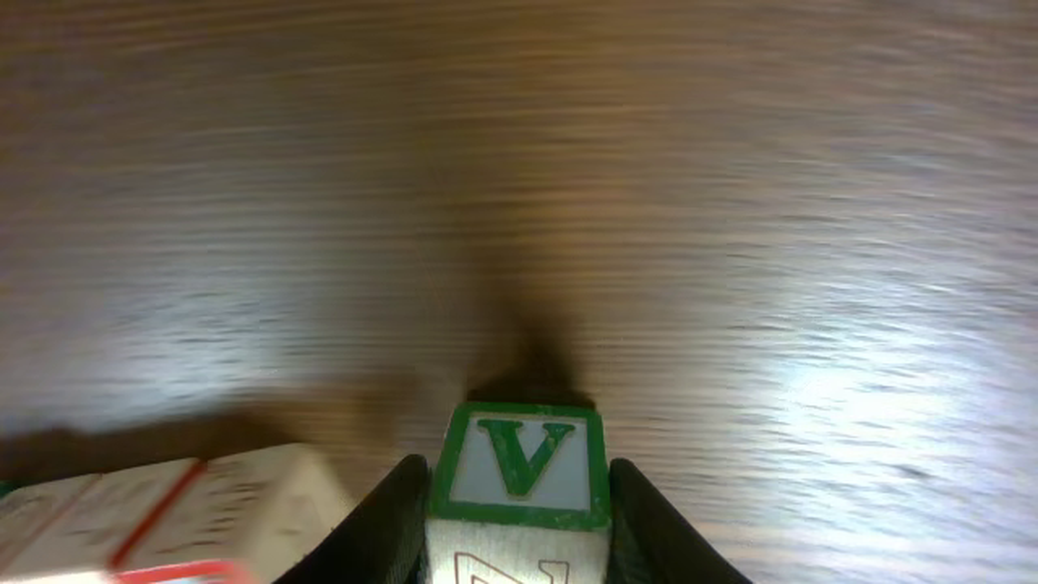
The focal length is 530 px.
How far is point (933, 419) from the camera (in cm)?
9.7
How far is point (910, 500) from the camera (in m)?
0.106
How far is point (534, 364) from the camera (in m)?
0.102
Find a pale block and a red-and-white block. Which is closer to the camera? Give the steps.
Pale block: at (516, 526), depth: about 7.8 cm
Red-and-white block: at (265, 503), depth: about 10.6 cm
Compare the depths: 7.8 < 10.6
Closer: pale block
